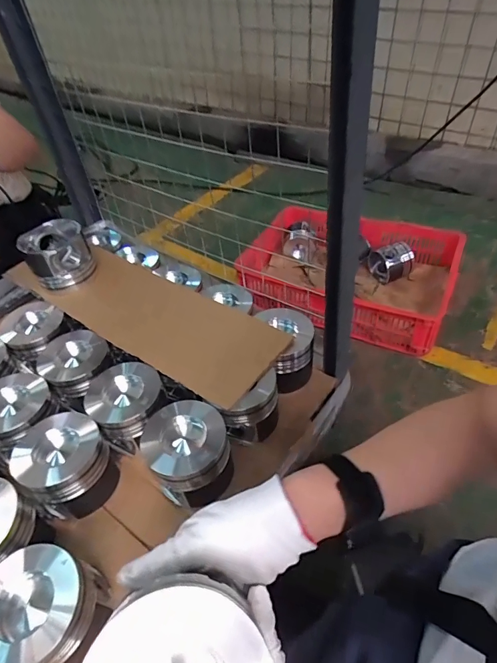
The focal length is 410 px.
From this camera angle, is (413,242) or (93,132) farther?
(413,242)

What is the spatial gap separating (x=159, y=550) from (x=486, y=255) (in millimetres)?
1381

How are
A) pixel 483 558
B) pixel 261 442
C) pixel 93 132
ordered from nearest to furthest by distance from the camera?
pixel 483 558
pixel 261 442
pixel 93 132

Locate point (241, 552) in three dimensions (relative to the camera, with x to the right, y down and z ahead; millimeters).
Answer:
(-5, 170, 309)

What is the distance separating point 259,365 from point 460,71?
1.766 metres

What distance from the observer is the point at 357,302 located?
3.459ft

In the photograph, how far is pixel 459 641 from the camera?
1.033ft

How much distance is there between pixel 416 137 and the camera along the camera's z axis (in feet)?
6.249

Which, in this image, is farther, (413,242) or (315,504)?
(413,242)

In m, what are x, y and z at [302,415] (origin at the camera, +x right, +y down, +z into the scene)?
(0.088, 0.138, 0.660)

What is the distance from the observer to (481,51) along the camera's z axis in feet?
5.250

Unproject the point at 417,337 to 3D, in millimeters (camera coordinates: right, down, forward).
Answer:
(446, 17, 1062)

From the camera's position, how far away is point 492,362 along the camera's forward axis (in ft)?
3.402

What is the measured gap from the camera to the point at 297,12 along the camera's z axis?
0.392 meters

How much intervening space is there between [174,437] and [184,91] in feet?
1.557

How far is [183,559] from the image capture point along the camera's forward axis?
0.980ft

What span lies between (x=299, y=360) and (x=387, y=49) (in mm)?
1587

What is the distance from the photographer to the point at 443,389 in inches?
39.01

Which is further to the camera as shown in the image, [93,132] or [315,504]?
[93,132]

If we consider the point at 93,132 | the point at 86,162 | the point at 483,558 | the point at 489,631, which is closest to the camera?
the point at 489,631

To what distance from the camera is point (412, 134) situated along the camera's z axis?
1885mm

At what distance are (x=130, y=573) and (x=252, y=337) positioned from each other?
394 millimetres

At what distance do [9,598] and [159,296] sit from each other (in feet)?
1.496
